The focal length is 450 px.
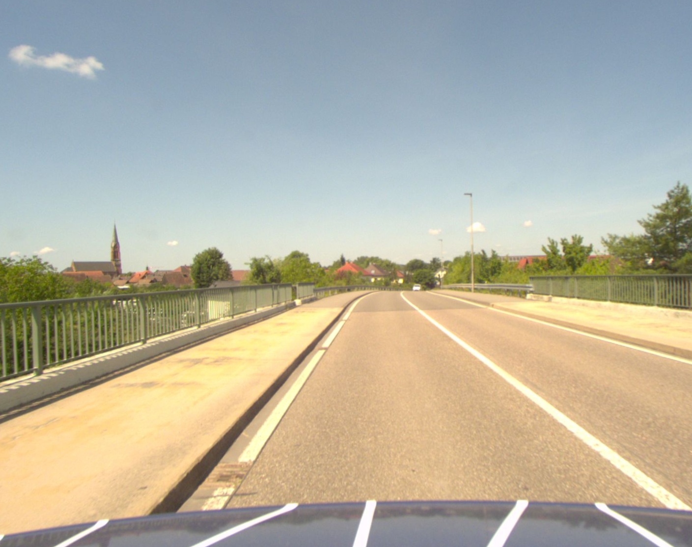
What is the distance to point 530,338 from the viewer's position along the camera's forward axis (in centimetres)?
1055

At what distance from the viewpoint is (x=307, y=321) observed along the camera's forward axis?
1548 centimetres

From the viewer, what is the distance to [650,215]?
16.5 meters

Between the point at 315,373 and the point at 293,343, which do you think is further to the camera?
the point at 293,343

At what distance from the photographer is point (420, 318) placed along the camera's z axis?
648 inches

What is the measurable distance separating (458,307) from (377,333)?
368 inches

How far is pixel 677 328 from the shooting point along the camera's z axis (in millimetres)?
10140

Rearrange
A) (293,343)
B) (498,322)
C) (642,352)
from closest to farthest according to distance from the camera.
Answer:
(642,352), (293,343), (498,322)

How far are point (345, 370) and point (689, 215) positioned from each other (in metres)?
15.4

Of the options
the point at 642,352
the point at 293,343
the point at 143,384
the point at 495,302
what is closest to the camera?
the point at 143,384

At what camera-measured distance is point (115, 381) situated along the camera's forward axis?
6.83 m

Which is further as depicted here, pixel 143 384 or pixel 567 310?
pixel 567 310

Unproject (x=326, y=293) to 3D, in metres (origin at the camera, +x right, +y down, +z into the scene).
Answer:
(-1.41, 1.57, 34.57)

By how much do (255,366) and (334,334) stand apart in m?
5.19

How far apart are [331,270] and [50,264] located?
28482 millimetres

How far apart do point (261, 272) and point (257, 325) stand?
93.1 ft

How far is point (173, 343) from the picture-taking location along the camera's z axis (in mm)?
9113

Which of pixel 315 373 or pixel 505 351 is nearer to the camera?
pixel 315 373

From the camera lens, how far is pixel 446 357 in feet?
28.2

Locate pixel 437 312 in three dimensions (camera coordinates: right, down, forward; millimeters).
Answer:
(3898, 1647, 18538)

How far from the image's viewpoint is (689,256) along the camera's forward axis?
1548cm

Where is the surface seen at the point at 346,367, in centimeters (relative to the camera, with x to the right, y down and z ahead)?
(2, 173, 821)

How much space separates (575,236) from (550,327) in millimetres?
21566
